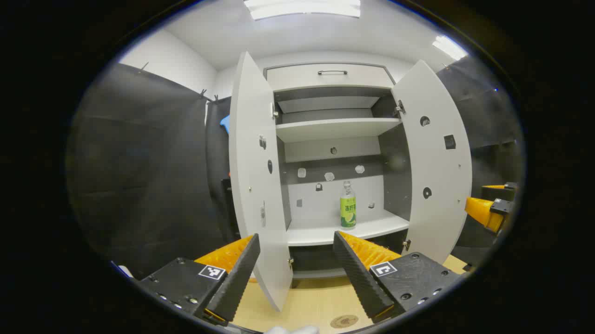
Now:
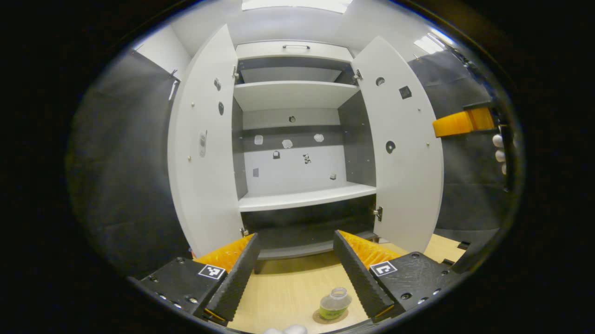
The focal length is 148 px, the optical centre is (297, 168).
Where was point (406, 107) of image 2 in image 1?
[448, 160]
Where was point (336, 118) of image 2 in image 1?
[376, 147]
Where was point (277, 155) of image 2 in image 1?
[319, 187]
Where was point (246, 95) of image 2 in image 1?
[287, 131]
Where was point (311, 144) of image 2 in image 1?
[352, 175]
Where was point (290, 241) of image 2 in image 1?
[327, 266]
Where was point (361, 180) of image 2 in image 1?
[397, 210]
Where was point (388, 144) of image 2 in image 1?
[426, 190]
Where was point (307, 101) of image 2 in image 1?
[348, 133]
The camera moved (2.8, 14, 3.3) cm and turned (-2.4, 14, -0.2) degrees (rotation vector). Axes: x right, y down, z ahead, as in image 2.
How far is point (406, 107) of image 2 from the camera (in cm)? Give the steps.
Same point in image 1: (448, 160)
Lens distortion: too large to triangulate
Depth by eye ≈ 26.8 cm
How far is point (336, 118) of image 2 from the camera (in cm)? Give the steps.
Same point in image 1: (376, 147)
Lens distortion: too large to triangulate
Depth by eye ≈ 71.1 cm
